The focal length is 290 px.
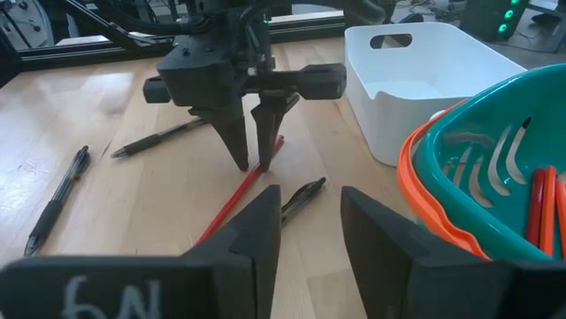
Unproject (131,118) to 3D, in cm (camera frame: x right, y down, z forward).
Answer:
(-20.1, -5.4, 38.0)

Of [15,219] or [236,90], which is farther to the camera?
[15,219]

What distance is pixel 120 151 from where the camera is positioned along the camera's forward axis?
31.7 centimetres

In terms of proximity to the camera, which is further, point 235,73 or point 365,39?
point 365,39

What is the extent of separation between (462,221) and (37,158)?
1.350ft

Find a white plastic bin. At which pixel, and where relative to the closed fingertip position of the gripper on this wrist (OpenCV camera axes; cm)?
[424, 74], offset (18.8, -13.5, 28.8)

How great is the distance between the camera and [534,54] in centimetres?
230.7

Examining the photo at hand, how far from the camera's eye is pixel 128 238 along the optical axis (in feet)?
0.771

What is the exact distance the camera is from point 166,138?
34.1cm

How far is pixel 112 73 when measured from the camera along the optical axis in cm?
49.5

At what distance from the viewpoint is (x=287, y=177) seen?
28.1 cm

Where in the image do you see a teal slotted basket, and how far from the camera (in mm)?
[478, 190], 242 mm

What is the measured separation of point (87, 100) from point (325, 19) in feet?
1.545

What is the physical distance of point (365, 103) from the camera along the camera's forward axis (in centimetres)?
29.1

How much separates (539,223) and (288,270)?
196 millimetres

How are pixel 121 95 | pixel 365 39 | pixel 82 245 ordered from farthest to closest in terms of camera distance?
pixel 121 95 > pixel 365 39 > pixel 82 245

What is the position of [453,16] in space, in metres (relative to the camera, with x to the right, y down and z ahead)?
(1.805, -1.501, 3.005)

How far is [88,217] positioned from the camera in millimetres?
254

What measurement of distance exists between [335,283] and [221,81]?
0.159 metres
